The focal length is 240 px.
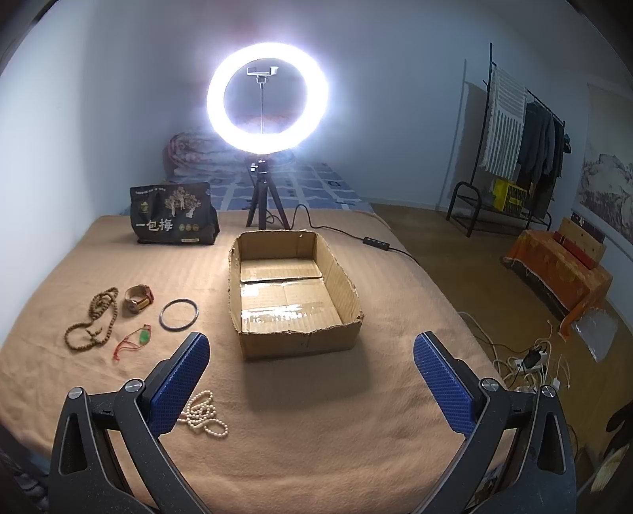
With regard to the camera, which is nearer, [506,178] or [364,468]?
[364,468]

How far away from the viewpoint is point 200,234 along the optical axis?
0.54 metres

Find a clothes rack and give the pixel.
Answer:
(518,146)

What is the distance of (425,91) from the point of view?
1459 mm

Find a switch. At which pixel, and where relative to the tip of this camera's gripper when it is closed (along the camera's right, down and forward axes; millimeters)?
[376, 242], offset (165, -89, 481)

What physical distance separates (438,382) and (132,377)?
0.36 m

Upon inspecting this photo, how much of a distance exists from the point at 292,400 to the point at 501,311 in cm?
116.7

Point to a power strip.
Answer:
(540, 361)

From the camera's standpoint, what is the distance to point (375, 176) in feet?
6.13

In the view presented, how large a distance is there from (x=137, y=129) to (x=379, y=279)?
3.744 feet

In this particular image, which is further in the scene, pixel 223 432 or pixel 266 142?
pixel 266 142

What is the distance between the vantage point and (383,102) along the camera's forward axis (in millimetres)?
1511

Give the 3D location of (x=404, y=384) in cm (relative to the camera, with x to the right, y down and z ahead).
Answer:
(12.8, 16.8, 28.9)

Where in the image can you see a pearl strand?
(204,413)

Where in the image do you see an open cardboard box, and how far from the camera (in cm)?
[295, 293], 42.7 cm

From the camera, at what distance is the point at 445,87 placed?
143.7cm

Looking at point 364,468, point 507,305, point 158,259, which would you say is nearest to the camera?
point 364,468

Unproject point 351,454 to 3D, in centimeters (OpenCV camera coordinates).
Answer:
(4.5, 21.5, 20.8)

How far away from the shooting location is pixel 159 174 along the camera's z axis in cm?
106.7

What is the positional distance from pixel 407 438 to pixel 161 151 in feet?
4.85

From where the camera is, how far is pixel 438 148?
1.75 metres

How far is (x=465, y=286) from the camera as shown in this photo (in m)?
1.08
